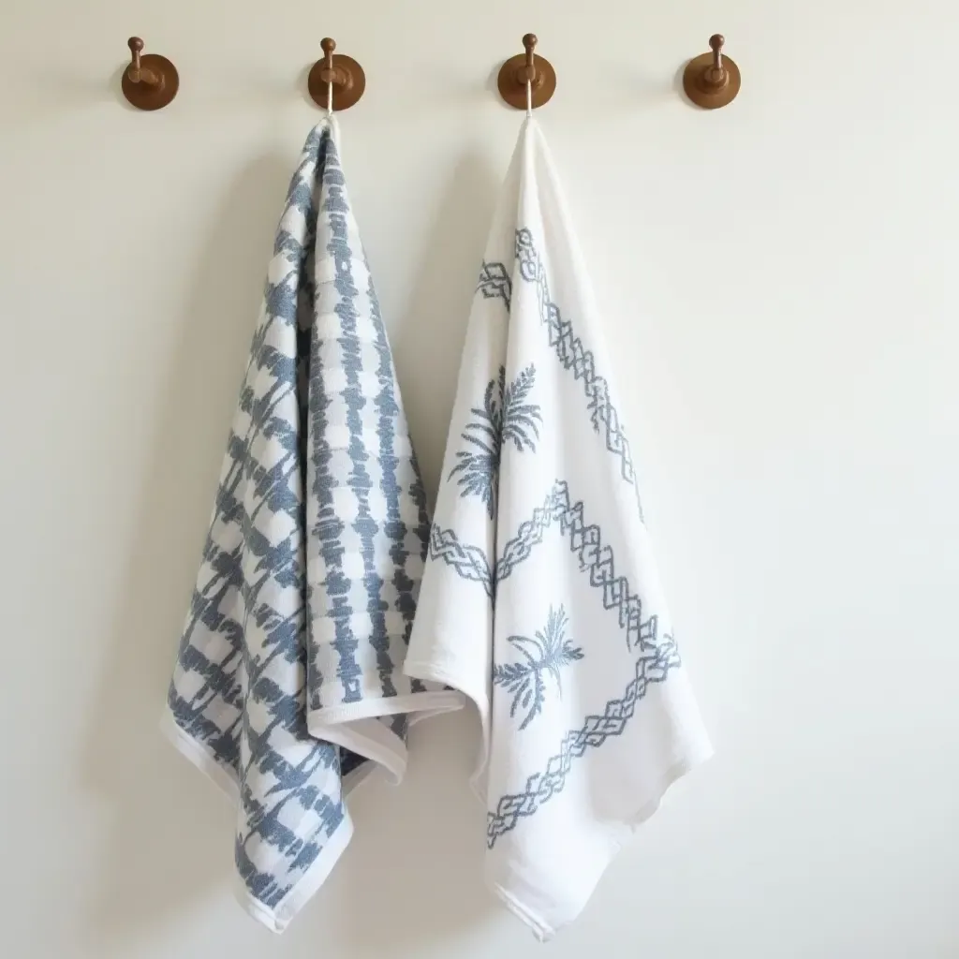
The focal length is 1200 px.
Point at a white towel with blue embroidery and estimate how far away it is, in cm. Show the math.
Pixel: (549, 574)
Edges: (525, 125), (577, 914)
Apparent size = √((577 - 525)² + (914 - 125)²) = 791 px
Real size ≈ 64.0 cm
Depth = focal length × real size / apparent size = 1200 × 64.0 / 791 = 97.1 cm
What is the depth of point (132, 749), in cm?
107.5
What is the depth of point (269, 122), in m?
1.089
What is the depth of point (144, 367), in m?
1.091
